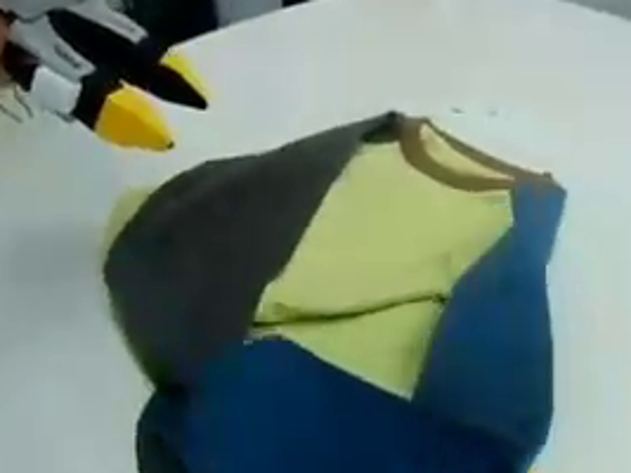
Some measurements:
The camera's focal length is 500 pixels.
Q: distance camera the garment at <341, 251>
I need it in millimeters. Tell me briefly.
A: Measured from the camera, the garment at <341, 251> is 317 millimeters away.
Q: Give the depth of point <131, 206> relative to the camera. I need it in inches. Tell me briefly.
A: Seen from the camera, point <131, 206> lies at a depth of 15.2 inches.
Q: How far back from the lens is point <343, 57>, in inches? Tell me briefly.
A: The distance from the camera to point <343, 57> is 23.5 inches.
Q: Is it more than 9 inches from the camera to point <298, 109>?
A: yes
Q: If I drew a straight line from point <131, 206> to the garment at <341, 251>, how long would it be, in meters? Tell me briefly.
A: Point <131, 206> and the garment at <341, 251> are 0.186 meters apart.
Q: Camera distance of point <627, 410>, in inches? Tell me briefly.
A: The estimated depth of point <627, 410> from the camera is 8.1 inches.
